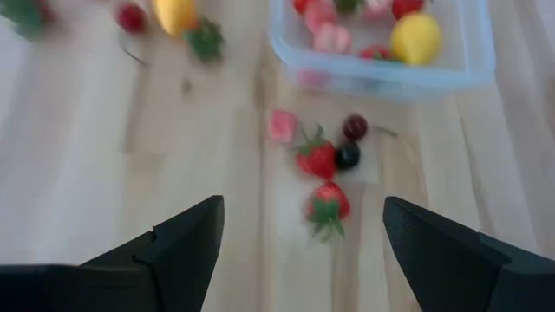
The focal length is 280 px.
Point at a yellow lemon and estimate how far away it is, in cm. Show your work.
Location: (417, 30)
Edge pixels: (390, 39), (440, 39)
Apparent size = 440 - 390 = 50 px
Actual size: about 4.2 cm
Distance from the camera = focal length * actual size / apparent size = 280 * 4.2 / 50 = 23.5 cm
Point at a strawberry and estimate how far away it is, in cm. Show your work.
Location: (316, 152)
Edge pixels: (296, 153), (334, 151)
Apparent size = sqrt((334 - 296)^2 + (153 - 151)^2) = 38 px
Actual size: about 3.0 cm
Distance from the camera = focal length * actual size / apparent size = 280 * 3.0 / 38 = 22.1 cm
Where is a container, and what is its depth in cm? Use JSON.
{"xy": [422, 81], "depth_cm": 20.2}
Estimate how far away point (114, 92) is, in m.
0.250
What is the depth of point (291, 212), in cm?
23.0
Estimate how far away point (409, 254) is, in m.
0.089
